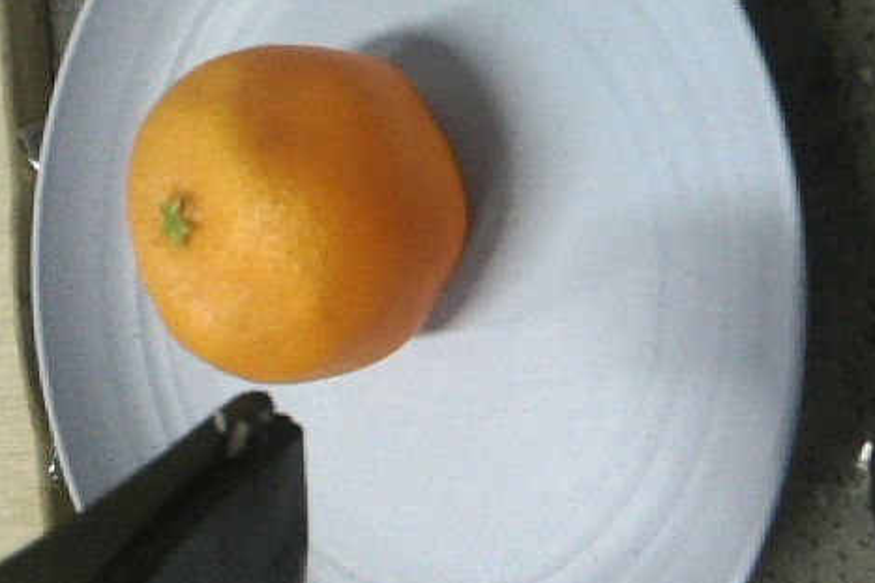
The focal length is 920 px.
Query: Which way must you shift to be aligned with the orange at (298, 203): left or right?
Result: Left.
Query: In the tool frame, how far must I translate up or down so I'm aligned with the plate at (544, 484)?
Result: 6.3cm down.
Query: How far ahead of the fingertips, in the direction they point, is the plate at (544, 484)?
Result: Roughly 7.6cm.
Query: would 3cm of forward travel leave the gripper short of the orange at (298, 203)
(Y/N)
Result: Y.
